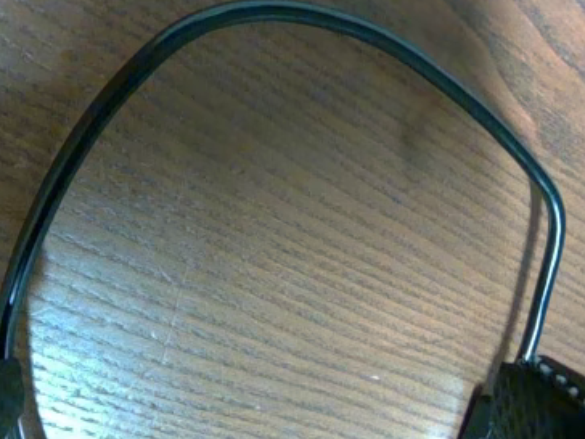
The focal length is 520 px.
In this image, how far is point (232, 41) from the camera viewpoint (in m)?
0.12

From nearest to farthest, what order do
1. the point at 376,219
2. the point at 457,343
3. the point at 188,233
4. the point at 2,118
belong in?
the point at 2,118
the point at 188,233
the point at 376,219
the point at 457,343

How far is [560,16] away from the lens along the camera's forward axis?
15.1cm

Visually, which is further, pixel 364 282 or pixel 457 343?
pixel 457 343

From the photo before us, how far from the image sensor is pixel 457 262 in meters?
0.16

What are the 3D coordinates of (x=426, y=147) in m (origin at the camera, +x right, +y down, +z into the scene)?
(0.036, -0.020, 0.143)

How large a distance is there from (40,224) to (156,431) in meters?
0.06

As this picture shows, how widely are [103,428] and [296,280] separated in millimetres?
59

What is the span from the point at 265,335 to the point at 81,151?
65 millimetres

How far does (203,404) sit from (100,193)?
0.200 feet

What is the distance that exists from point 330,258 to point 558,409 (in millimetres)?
66

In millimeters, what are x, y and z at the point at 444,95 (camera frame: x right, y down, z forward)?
(41, -33, 142)

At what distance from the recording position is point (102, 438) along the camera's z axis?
0.12 m

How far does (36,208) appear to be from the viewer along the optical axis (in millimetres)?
106

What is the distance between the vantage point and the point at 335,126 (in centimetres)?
13.0

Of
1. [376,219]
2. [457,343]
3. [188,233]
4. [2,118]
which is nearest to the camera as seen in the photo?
[2,118]

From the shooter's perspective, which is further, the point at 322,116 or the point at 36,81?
the point at 322,116

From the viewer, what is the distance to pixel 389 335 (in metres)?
0.15

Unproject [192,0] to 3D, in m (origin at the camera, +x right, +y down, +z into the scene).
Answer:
(-0.022, -0.047, 0.109)

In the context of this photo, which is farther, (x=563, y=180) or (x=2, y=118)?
(x=563, y=180)

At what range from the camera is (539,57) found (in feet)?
0.50

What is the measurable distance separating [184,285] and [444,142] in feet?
0.26

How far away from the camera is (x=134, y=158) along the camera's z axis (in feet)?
0.37
